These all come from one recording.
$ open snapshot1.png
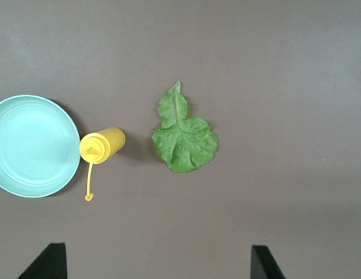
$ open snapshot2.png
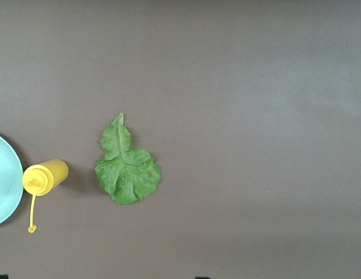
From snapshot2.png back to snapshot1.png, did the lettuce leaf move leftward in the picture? no
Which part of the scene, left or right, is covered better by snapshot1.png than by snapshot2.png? left
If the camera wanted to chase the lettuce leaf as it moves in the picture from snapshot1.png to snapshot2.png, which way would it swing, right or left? left
